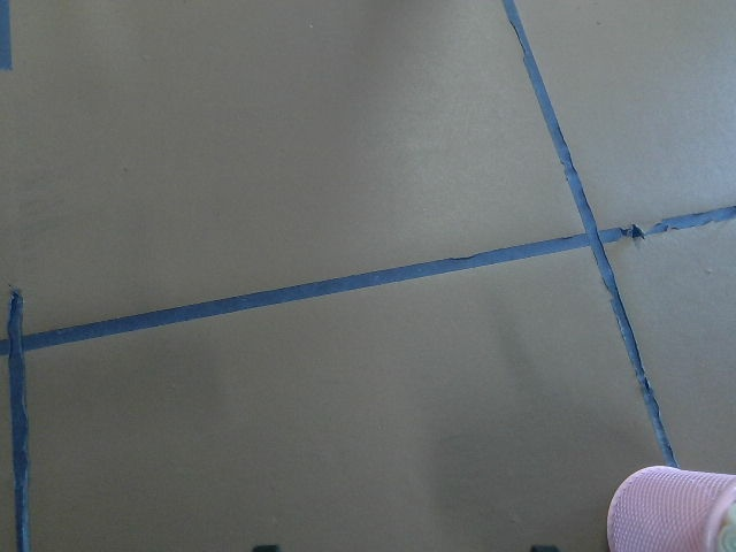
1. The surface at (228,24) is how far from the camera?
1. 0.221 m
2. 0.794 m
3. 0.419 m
3.
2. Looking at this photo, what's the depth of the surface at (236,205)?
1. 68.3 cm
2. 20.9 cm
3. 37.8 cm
3.
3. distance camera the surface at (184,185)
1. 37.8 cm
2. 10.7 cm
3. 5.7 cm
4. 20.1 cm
1.
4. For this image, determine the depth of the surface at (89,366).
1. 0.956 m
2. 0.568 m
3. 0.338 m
3.
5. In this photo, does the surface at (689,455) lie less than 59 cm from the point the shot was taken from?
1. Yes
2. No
1.
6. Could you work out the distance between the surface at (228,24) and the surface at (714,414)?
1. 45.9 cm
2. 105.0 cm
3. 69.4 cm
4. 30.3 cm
1.
